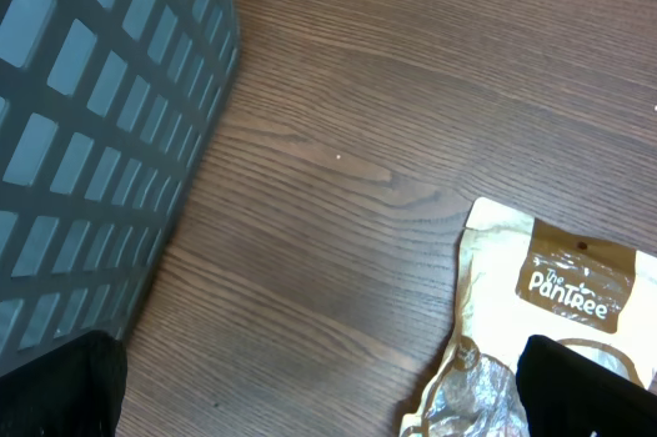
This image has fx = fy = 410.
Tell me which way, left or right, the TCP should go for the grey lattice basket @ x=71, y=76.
left
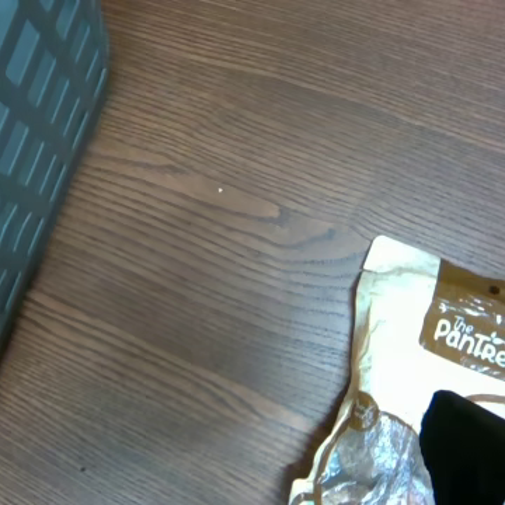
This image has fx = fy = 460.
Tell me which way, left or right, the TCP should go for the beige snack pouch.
right
